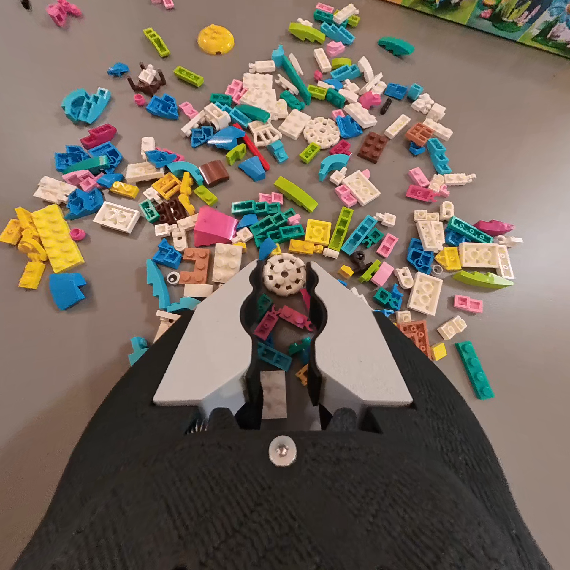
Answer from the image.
How far is the grey table at column 61, row 354 to pixel column 465, row 304?
[a] 9.5in
[b] 4.6in
[c] 41.1in
[d] 19.8in

[a]

Where along the depth axis is pixel column 465, row 304, counting from the camera?
[a] 5.9in
[b] 12.8in

[a]

Tell me which of the grey table at column 61, row 354 and pixel column 236, row 139 is more distant from the lens.
[a] the grey table at column 61, row 354
[b] pixel column 236, row 139

[b]

How far back from the lens is pixel column 34, row 513?
[a] 1.4in
[b] 0.8in
[c] 2.5in
[d] 4.5in

[d]

what's the real distance pixel column 534, row 236 to pixel column 34, row 513
[a] 3.8in
[b] 2.0in
[c] 13.2in
[d] 7.0in

[c]

Which sits further from the lens, pixel column 114, row 203 or pixel column 39, row 358?
[a] pixel column 39, row 358
[b] pixel column 114, row 203

[b]

what is distance of pixel column 175, row 298 to the camera
[a] 12.7in
[b] 5.8in

[b]

